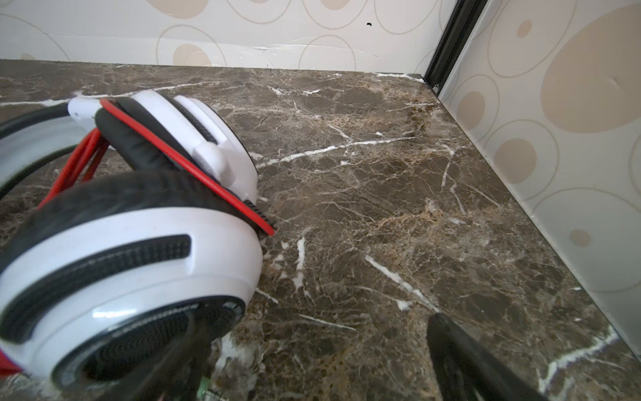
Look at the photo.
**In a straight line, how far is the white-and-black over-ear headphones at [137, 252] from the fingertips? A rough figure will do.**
0.07 meters

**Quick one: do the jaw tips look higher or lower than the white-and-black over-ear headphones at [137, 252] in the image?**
lower

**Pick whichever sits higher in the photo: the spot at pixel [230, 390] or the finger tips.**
the finger tips

